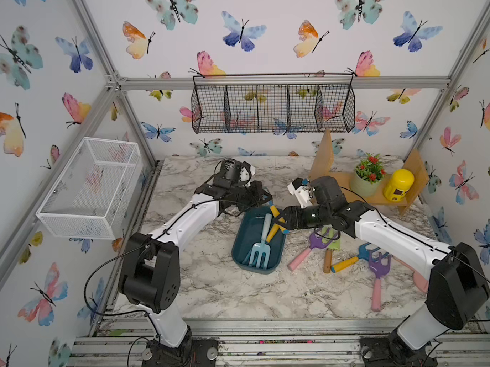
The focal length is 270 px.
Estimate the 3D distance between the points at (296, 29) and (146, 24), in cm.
46.7
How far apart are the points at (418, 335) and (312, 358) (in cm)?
29.7
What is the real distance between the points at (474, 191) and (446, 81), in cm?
39.7
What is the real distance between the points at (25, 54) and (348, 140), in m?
1.101
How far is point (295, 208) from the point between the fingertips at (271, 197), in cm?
15.8
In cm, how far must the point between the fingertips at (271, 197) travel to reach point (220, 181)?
21.9
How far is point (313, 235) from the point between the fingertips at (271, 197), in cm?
23.5
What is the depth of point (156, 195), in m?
1.112
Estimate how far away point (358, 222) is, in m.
0.592
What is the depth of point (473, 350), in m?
0.768
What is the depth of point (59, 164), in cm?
68.6
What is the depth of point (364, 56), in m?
0.918
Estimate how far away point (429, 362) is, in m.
0.732
